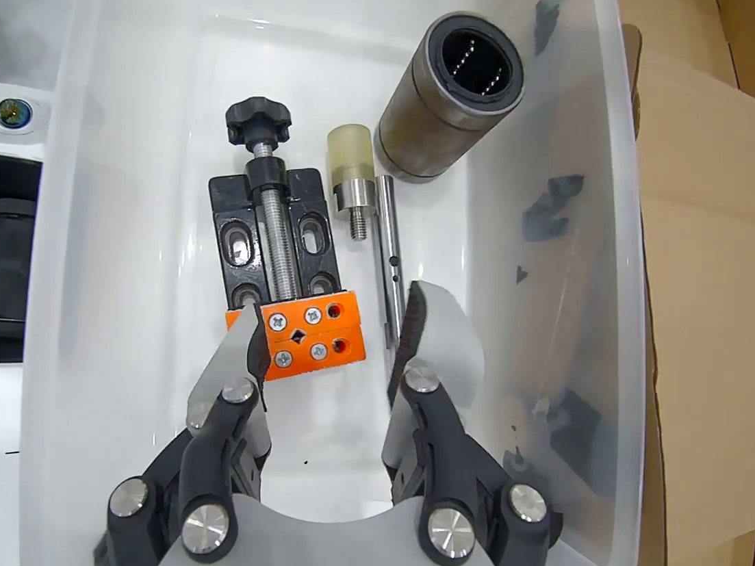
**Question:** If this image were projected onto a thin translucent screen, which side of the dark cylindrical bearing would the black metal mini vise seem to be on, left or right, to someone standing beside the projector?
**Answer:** Left

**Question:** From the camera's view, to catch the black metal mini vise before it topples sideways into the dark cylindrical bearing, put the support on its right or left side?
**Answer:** Right

